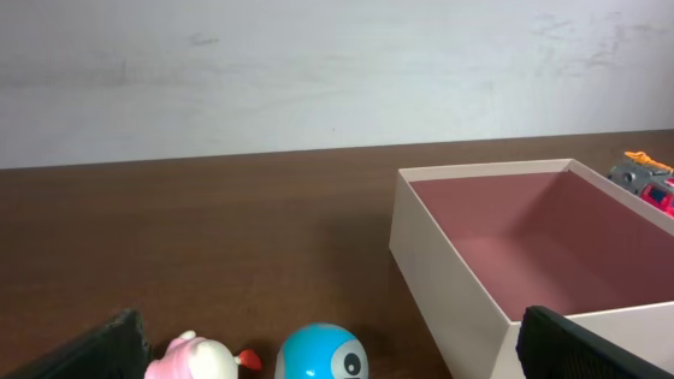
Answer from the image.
Operator: Depth to the spot at pixel (443, 218), please. Answer in mm. Tell me briefly.
Robot: Roughly 404 millimetres.
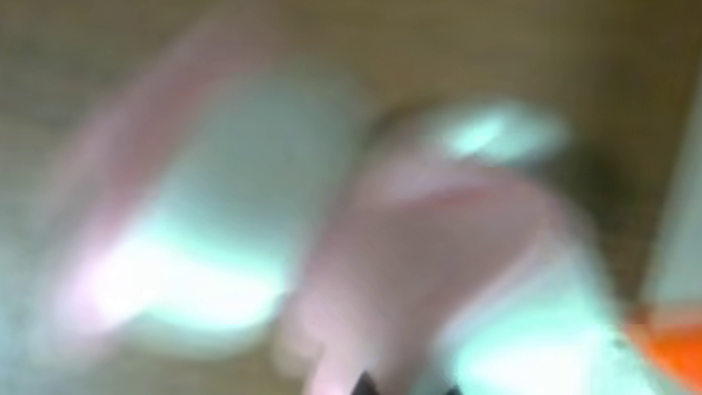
Operator: Depth to the spot at pixel (677, 256), please. Answer in mm. Tell me briefly.
Robot: Roughly 271 millimetres.
